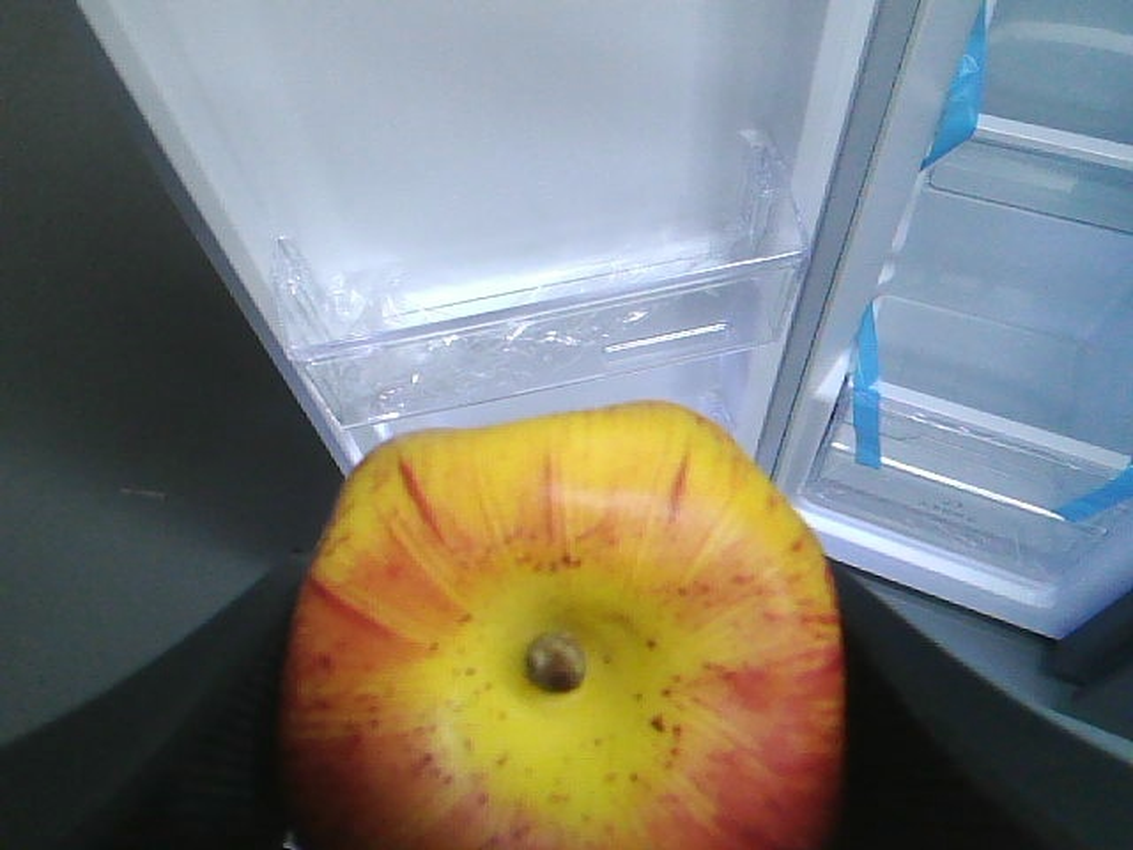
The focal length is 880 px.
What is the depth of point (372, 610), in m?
0.090
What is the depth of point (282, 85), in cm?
39.4
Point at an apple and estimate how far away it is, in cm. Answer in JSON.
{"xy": [569, 629], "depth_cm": 9.2}
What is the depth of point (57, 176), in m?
1.644
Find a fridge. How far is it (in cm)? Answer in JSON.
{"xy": [832, 225], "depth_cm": 59.2}
